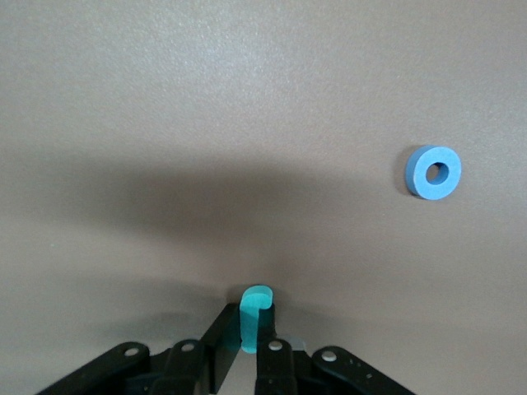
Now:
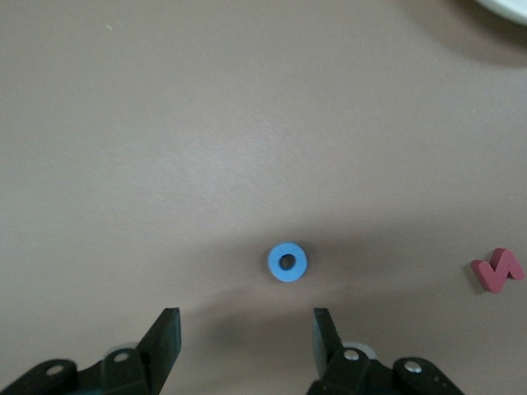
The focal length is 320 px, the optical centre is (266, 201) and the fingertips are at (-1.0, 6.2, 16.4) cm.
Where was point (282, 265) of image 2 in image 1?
[428, 177]
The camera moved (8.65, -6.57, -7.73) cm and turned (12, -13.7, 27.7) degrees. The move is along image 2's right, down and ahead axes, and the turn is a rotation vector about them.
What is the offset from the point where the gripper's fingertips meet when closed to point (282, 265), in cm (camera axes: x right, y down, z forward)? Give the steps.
In image 1: (428, 177)
Lens distortion: small
With the camera's turn undone = (428, 177) rotated by (-12, 13.7, -27.7) degrees = (512, 140)
Parallax in x = 512 − 282 = 230 px
Pixels from centre = 512 − 266 = 246 px
Depth = (focal length × move right − pixels from centre × move ahead) / parallax = (320 × 8.65 − 246 × (-7.73)) / 230 = (2768 − (-1901.58)) / 230 = 4669.58 / 230 = 20.3 cm
Right of the camera = (x − centre x) × depth / focal length = (282 − 266) × 20.3 / 320 = 1.0 cm
Down from the camera = (y − centre y) × depth / focal length = (265 − 201) × 20.3 / 320 = 4.1 cm
From the fingertips = (right, down, depth) − fingertips = (1.0, 4.1, 20.3) − (-1.0, 6.2, 16.4) = (2.0, -2.1, 3.9) cm
Between the fingers? no
